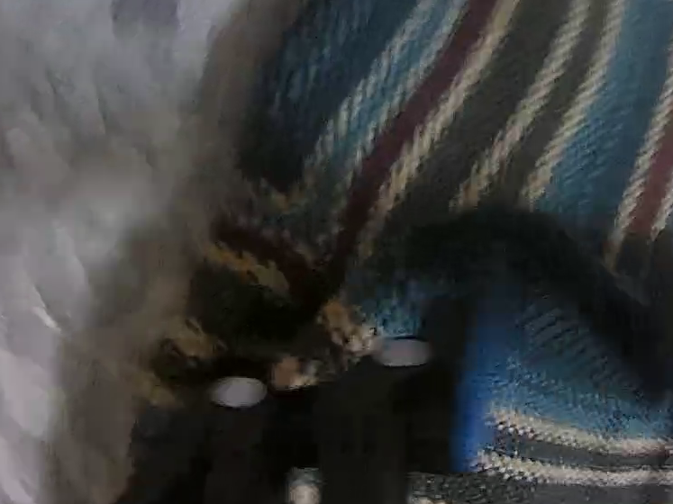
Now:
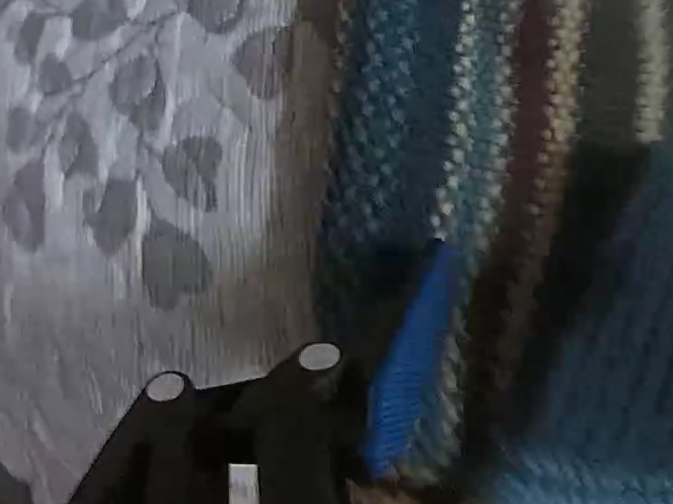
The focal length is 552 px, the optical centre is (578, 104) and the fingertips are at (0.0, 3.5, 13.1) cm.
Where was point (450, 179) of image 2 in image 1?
[397, 40]
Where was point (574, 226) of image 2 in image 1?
[451, 147]
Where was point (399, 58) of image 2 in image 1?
out of view
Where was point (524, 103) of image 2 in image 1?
[471, 11]
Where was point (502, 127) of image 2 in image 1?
[449, 21]
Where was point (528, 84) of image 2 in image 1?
out of view
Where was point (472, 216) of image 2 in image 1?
[398, 81]
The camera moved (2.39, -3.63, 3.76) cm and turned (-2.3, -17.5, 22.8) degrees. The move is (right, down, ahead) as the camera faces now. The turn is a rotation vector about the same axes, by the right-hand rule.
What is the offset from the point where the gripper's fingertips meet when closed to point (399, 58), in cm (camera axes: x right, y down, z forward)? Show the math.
Same point in image 1: out of view, so can't triangulate
Depth by eye ≈ 14.1 cm
Right of the camera ≈ -4.8 cm
Down from the camera ≈ -1.2 cm
Offset = (right, down, depth) - fingertips = (-4.8, -1.2, 14.1) - (0.0, 3.5, 13.1) = (-4.8, -4.7, 1.0) cm
Would the fingertips close on that exact spot? no
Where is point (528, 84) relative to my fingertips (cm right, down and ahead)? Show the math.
Same point in image 1: out of view, so can't triangulate
Depth by eye ≈ 15.5 cm
Right of the camera = (x - centre x) * depth / focal length = (528 - 578) * 15.5 / 552 = -1.4 cm
Down from the camera = (y - centre y) * depth / focal length = (84 - 104) * 15.5 / 552 = -0.6 cm
Offset = (right, down, depth) - fingertips = (-1.4, -0.6, 15.5) - (0.0, 3.5, 13.1) = (-1.4, -4.1, 2.4) cm
Would the fingertips close on that exact spot? no
